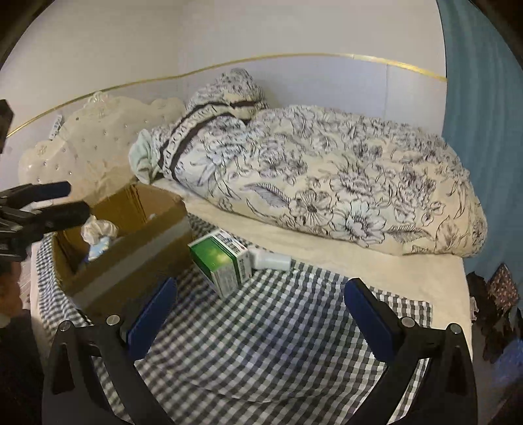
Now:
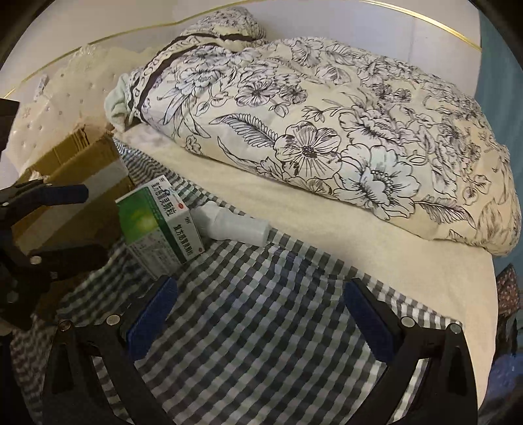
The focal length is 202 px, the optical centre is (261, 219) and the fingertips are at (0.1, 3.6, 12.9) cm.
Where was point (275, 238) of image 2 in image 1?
[295, 265]
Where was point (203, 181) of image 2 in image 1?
[238, 231]
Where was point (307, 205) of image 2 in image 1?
[313, 243]
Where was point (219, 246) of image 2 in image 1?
[260, 273]
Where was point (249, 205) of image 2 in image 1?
[275, 246]
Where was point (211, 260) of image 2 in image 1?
[256, 282]
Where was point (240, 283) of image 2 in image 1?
[278, 293]
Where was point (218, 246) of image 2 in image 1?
[259, 273]
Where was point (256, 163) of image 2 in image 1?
[276, 218]
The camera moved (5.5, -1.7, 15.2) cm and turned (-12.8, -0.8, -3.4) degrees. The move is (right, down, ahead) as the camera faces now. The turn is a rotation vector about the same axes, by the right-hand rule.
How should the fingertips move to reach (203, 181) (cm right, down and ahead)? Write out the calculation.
Match in image 1: (238, 231)
Lens distortion: too large to triangulate
Estimated depth ≈ 35.3 cm
Right of the camera ≈ -10.6 cm
Down from the camera ≈ -6.9 cm
Offset = (right, down, depth) - fingertips = (-10.6, -6.9, 35.3) - (0.1, 3.6, 12.9) = (-10.7, -10.5, 22.4) cm
Between the fingers? no
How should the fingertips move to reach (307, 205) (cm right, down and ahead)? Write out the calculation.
Match in image 1: (313, 243)
Lens distortion: small
With the camera's turn undone = (313, 243) rotated by (12.8, 0.8, 3.4) degrees = (316, 201)
Shift in x = 316 - 307 = 9 px, too small to triangulate
Estimated depth ≈ 30.9 cm
Right of the camera ≈ 7.3 cm
Down from the camera ≈ -2.2 cm
Offset = (right, down, depth) - fingertips = (7.3, -2.2, 30.9) - (0.1, 3.6, 12.9) = (7.2, -5.8, 18.0) cm
Between the fingers? no
